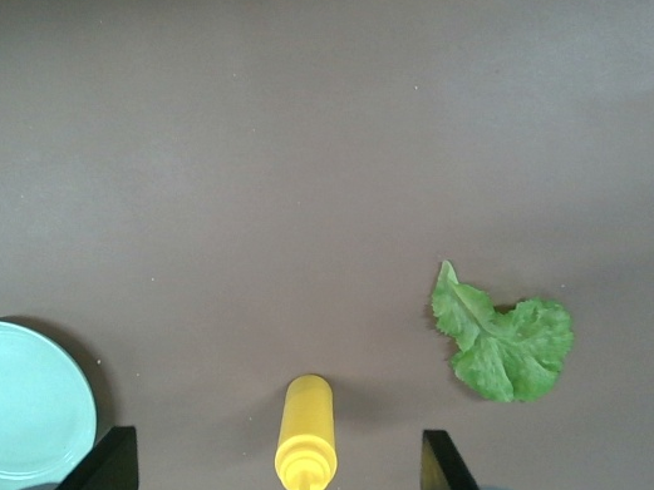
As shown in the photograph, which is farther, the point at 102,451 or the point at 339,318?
the point at 339,318

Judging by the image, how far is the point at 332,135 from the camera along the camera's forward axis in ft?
1.550

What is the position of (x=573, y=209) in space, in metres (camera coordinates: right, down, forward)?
(0.243, -0.035, 0.485)

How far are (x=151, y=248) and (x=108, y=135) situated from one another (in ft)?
0.382

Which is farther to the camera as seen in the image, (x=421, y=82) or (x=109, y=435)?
(x=421, y=82)

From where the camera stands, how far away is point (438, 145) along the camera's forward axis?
0.475 metres

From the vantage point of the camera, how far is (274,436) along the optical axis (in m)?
0.505

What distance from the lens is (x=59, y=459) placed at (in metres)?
0.494

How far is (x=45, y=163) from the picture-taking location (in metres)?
0.471

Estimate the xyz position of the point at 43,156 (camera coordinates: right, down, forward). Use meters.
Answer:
(-0.278, -0.087, 0.470)

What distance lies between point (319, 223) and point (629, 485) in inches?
17.27

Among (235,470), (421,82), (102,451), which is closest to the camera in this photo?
(102,451)

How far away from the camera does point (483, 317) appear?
0.476 m

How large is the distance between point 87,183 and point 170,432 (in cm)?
27.1

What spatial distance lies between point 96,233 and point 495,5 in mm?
442

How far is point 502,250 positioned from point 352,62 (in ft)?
0.771

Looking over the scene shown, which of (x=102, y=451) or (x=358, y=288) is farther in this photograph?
(x=358, y=288)

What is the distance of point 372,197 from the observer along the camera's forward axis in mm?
480

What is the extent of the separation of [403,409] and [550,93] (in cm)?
34.6

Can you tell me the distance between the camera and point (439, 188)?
48.0 centimetres

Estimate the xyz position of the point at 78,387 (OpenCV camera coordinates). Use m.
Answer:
(-0.255, 0.147, 0.484)

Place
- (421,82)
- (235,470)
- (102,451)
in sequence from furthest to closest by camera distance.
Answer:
(235,470) → (421,82) → (102,451)

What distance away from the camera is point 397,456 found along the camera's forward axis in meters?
0.510
